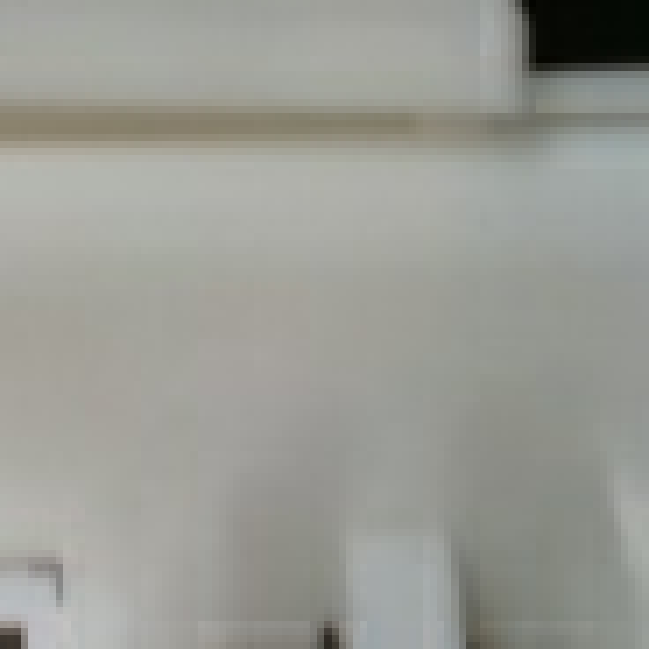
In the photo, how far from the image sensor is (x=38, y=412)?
10.5 cm

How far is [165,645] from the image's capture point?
11.1 centimetres

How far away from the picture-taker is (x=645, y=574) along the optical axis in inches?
4.37

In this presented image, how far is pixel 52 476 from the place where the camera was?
0.349 feet
